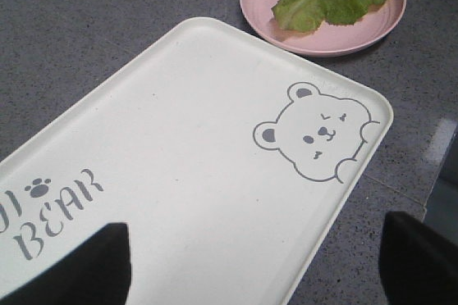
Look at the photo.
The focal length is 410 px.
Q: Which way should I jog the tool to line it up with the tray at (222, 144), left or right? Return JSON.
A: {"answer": "left"}
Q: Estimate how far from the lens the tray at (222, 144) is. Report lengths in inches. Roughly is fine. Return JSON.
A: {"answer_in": 15}
